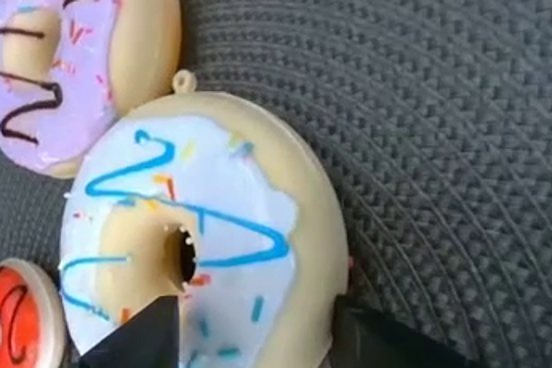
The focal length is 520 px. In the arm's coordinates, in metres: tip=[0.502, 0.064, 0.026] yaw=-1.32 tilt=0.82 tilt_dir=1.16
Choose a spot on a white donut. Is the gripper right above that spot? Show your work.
White donut: at (200, 175)
Spot straight below the gripper: (265, 317)
Error right in the image ≈ -0.013 m
Error up in the image ≈ 0.030 m
Image right, in the arm's axes = (cos(yaw), sin(yaw)) = (cos(-1.32), sin(-1.32)) = (0.248, -0.969)
Image up, in the arm's axes = (-sin(yaw), cos(yaw)) = (0.969, 0.248)
Move = error right × image right + error up × image up = -0.013 × (0.248, -0.969) + 0.030 × (0.969, 0.248) = (0.026, 0.020) m
New position = tip + move = (0.502, 0.064) + (0.026, 0.020) = (0.528, 0.084) m
Distance to move = √(0.026² + 0.020²) = 0.033 m
Lined up (within 0.02 m)? 0.033 ≥ 0.02, so no
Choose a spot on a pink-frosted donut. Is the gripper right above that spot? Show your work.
Pink-frosted donut: at (80, 34)
Spot straight below the gripper: (265, 317)
Error right in the image ≈ -0.051 m
Error up in the image ≈ 0.073 m
Image right, in the arm's axes = (cos(yaw), sin(yaw)) = (cos(-1.32), sin(-1.32)) = (0.248, -0.969)
Image up, in the arm's axes = (-sin(yaw), cos(yaw)) = (0.969, 0.248)
Move = error right × image right + error up × image up = -0.051 × (0.248, -0.969) + 0.073 × (0.969, 0.248) = (0.058, 0.068) m
New position = tip + move = (0.502, 0.064) + (0.058, 0.068) = (0.560, 0.132) m
Distance to move = √(0.058² + 0.068²) = 0.089 m
Lined up (within 0.02 m)? 0.089 ≥ 0.02, so no
